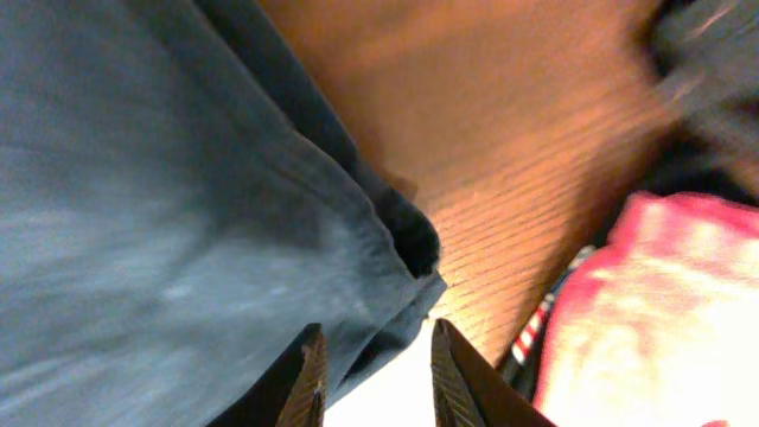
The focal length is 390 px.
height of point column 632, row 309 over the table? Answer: 2.7 cm
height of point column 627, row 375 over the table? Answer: 2.9 cm
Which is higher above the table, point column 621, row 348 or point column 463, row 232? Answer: point column 621, row 348
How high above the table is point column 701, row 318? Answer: 3.4 cm
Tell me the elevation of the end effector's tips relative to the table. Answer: 4.4 cm
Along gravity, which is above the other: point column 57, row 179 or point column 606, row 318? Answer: point column 606, row 318
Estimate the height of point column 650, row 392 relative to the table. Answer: 3.1 cm
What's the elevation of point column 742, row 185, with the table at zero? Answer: 1.8 cm
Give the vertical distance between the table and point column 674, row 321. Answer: 3.2 cm
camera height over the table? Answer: 12.0 cm
